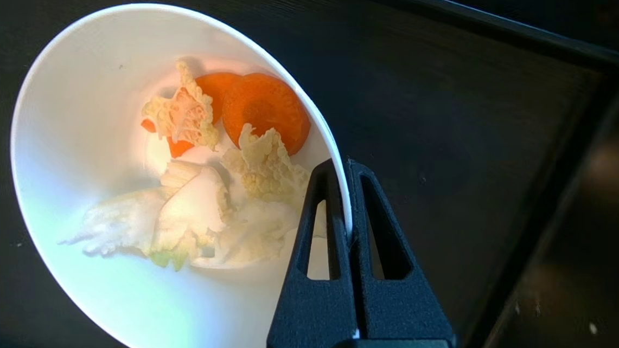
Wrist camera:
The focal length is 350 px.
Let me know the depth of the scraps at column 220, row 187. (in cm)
About 14.8 centimetres
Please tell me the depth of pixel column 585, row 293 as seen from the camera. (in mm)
About 180 millimetres
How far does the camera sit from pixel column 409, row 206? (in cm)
About 17.3 centimetres
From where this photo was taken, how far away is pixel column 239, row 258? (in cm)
About 15.0 centimetres
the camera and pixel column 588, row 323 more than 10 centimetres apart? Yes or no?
Yes
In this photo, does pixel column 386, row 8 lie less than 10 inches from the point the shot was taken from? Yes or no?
Yes
